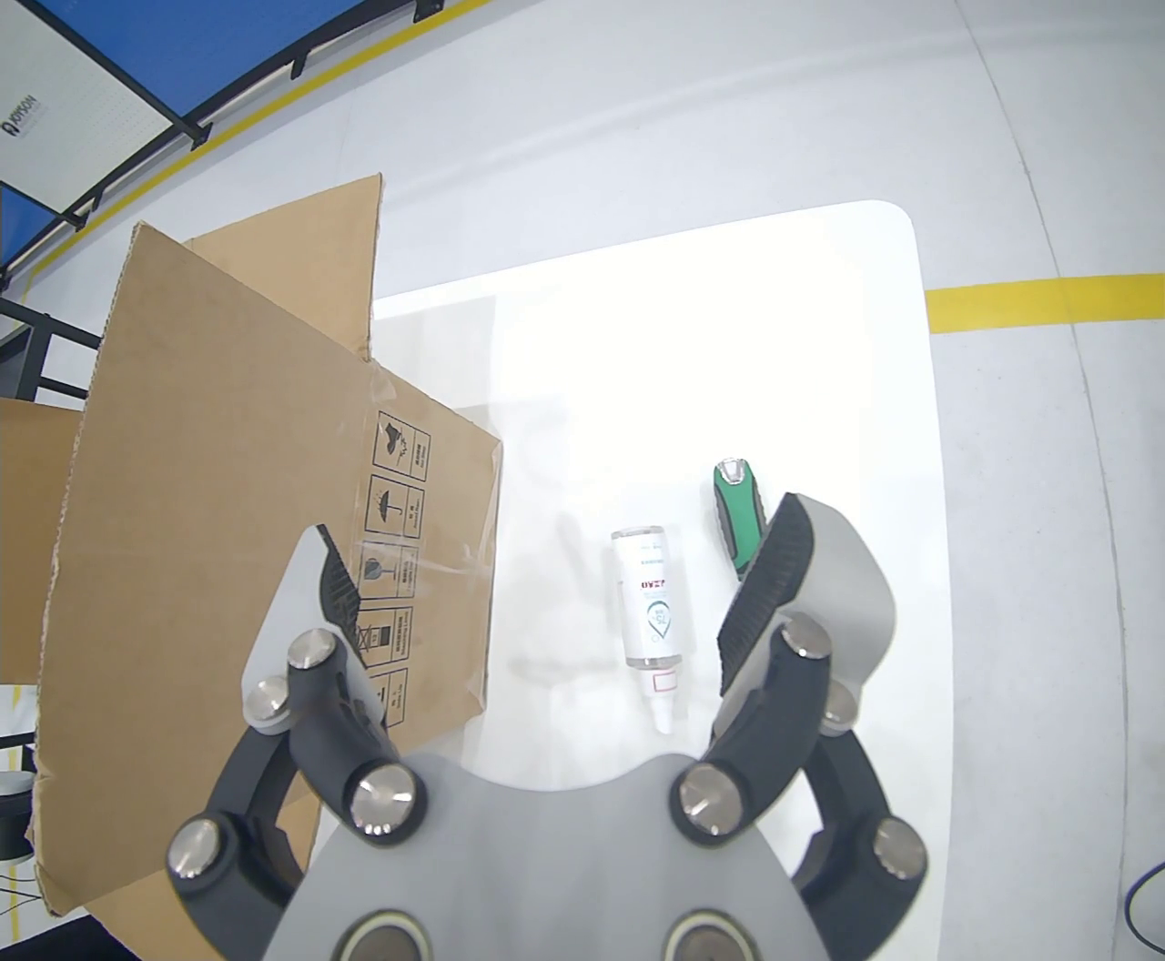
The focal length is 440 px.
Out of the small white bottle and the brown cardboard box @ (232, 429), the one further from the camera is the small white bottle.
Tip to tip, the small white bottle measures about 14 cm.
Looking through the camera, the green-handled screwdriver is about 30 cm away.
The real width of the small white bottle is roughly 3 cm.
